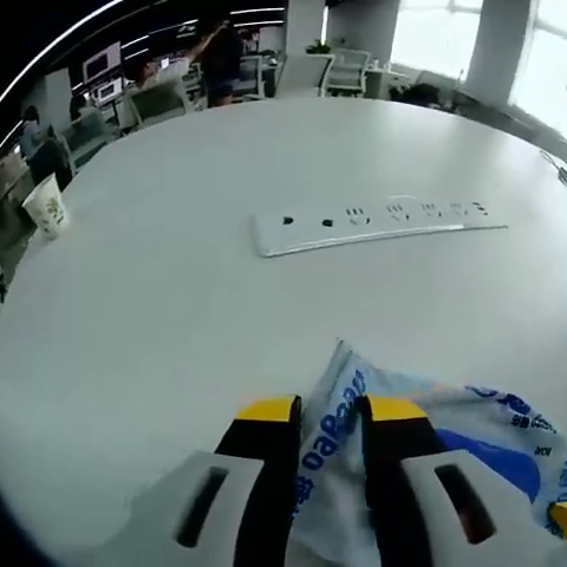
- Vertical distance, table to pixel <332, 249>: 0 inches
